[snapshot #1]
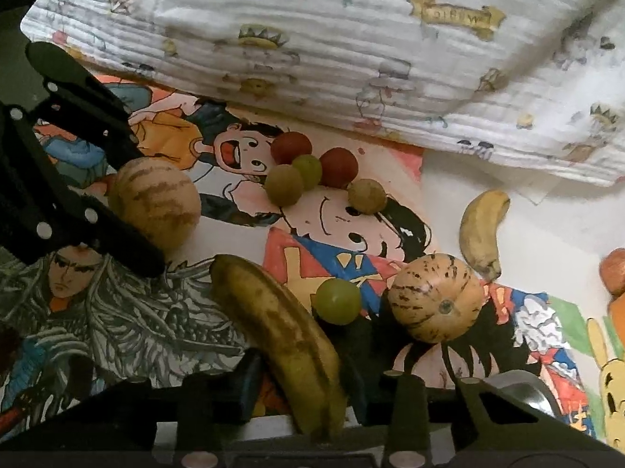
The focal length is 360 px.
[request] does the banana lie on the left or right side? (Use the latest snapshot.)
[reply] right
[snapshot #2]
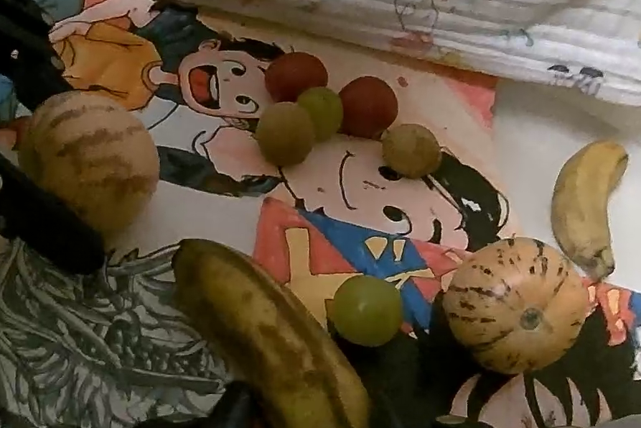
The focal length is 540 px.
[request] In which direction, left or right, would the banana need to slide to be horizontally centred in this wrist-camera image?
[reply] left
